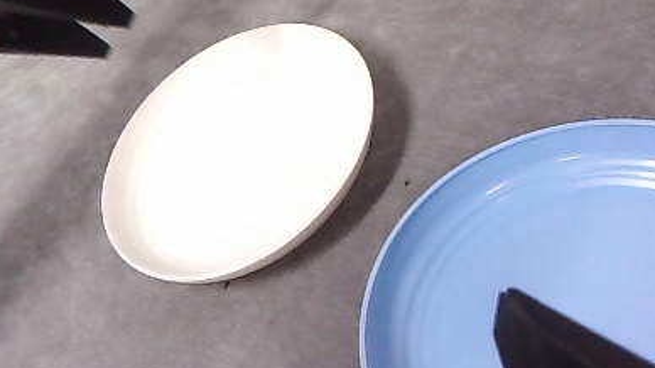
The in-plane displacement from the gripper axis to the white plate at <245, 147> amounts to 1.9cm to the right and 12.0cm down.
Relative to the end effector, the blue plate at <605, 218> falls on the right.
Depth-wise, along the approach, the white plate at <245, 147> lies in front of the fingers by 36.4cm.
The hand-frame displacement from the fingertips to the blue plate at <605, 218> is 18.1cm to the right, 9.4cm down and 21.4cm forward.
